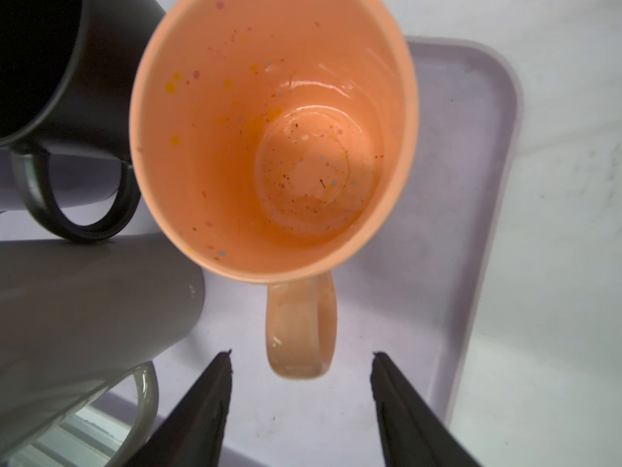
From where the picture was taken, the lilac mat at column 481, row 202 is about 5.9 in away.
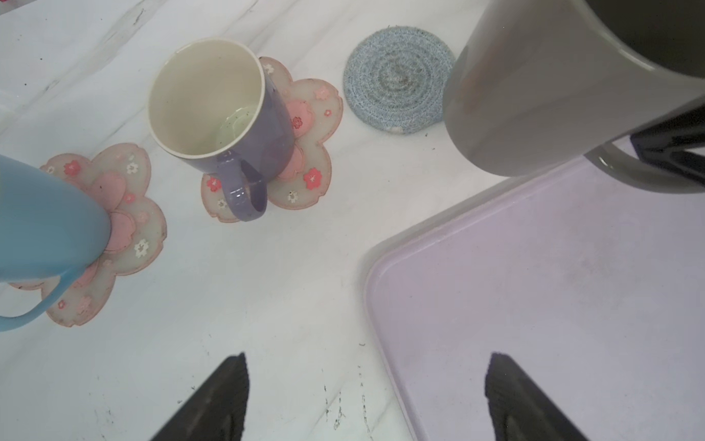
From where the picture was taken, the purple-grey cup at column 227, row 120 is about 12.5 in away.
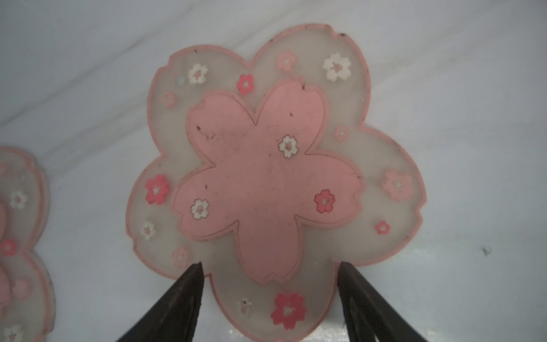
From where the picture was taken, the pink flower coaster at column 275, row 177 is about 4.0 in away.
